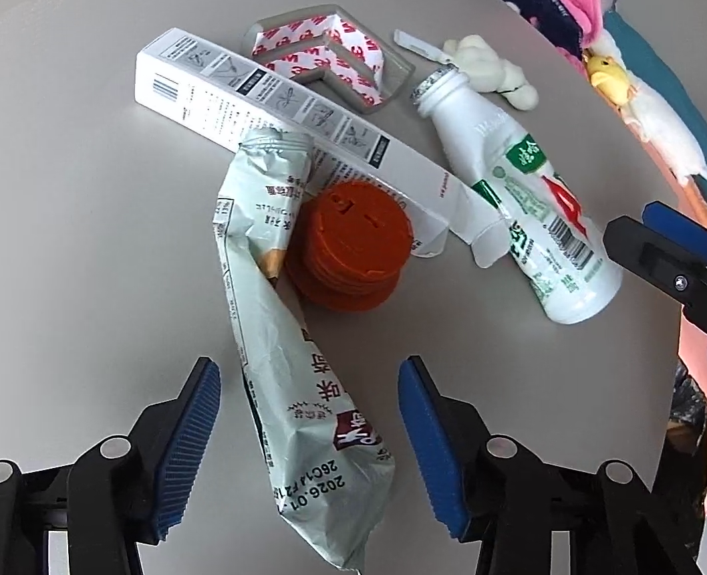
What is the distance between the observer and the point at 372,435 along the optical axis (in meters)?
0.112

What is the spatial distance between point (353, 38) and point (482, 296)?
14.1 centimetres

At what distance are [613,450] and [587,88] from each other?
0.378 meters

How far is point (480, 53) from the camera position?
22.7 cm

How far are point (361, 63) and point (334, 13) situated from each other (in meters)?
0.029

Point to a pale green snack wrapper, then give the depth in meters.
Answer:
(303, 385), 0.105 meters

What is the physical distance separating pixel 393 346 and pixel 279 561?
9.1 cm

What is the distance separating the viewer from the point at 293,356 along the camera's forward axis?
10.7cm

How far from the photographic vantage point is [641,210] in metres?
0.317

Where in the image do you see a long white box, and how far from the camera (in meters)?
[283,118], 0.140 meters

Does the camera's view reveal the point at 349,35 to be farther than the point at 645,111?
No

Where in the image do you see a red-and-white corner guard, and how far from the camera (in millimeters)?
[330,54], 185 millimeters

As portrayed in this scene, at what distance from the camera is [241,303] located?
0.113 meters

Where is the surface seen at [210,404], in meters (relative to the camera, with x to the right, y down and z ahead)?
(-0.040, 0.033, 0.108)

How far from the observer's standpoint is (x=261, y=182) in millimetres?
117

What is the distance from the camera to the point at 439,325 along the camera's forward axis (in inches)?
6.70

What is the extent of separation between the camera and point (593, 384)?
205 millimetres

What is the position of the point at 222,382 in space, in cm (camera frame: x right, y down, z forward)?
(-4.2, 3.1, 12.7)

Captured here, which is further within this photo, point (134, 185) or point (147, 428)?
point (134, 185)

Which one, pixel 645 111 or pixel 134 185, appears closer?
pixel 134 185
